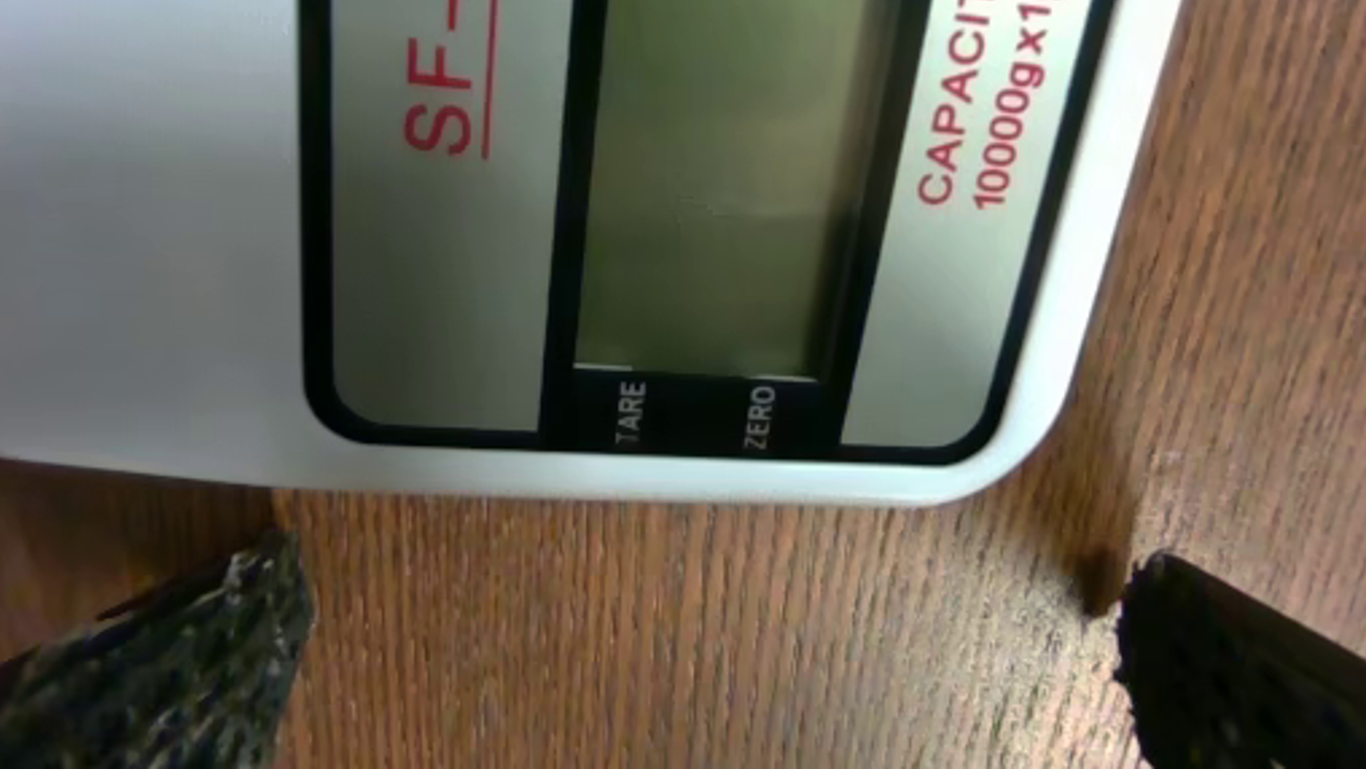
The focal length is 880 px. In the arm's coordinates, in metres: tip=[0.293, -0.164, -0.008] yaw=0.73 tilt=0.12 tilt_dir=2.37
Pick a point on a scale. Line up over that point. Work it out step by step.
Scale: pixel (488, 146)
Where the gripper would land: (722, 576)
Gap right in the picture ≈ -0.016 m
Gap up in the picture ≈ 0.052 m
Picture right, in the arm's axes = (cos(yaw), sin(yaw)) = (cos(0.73), sin(0.73)) = (0.745, 0.667)
Picture up, in the arm's axes = (-sin(yaw), cos(yaw)) = (-0.667, 0.745)
Move = gap right · picture right + gap up · picture up = -0.016 · (0.745, 0.667) + 0.052 · (-0.667, 0.745) = (-0.047, 0.028) m
New position = tip + move = (0.293, -0.164) + (-0.047, 0.028) = (0.246, -0.136) m
Length of the move = √((-0.047)² + 0.028²) = 0.055 m
Lined up to begin with (within 0.02 m)? 0.055 ≥ 0.02, so no
